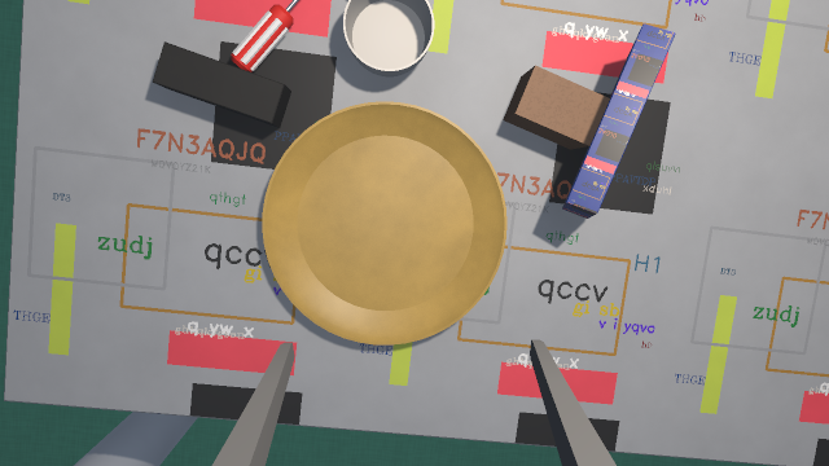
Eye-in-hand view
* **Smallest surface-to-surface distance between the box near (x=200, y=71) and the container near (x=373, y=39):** 5.9 cm
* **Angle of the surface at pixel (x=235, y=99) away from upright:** 90°
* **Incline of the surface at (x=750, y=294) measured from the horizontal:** 0°
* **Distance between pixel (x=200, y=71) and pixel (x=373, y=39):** 14.3 cm
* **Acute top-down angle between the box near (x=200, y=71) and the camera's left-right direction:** 19°
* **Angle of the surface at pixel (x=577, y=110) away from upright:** 90°
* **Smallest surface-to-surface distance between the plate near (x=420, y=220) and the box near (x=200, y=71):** 2.0 cm
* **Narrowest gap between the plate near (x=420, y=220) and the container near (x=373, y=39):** 2.1 cm
